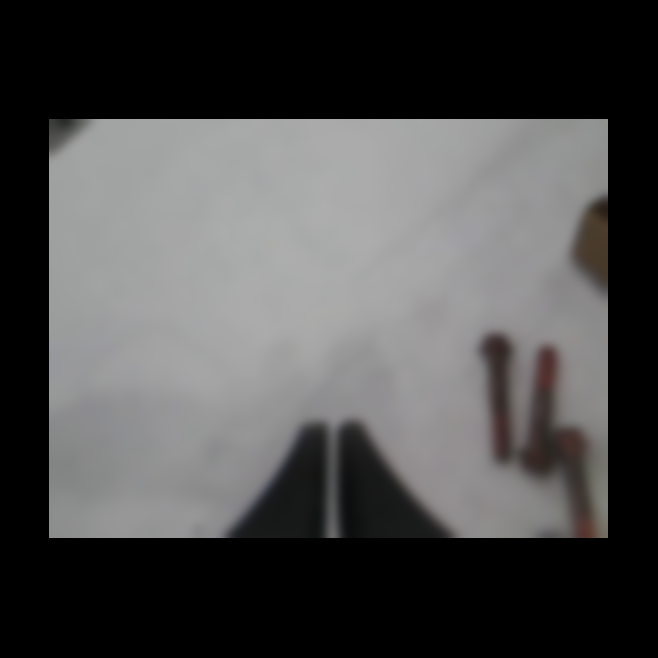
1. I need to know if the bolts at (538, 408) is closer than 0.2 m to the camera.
nope
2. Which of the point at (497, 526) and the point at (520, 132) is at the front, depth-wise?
point at (497, 526)
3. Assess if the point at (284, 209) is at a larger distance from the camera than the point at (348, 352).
yep
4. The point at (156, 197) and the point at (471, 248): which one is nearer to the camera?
point at (471, 248)
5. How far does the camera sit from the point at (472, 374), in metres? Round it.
0.30
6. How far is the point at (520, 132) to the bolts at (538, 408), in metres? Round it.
0.21
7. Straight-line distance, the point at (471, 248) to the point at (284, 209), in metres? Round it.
0.16
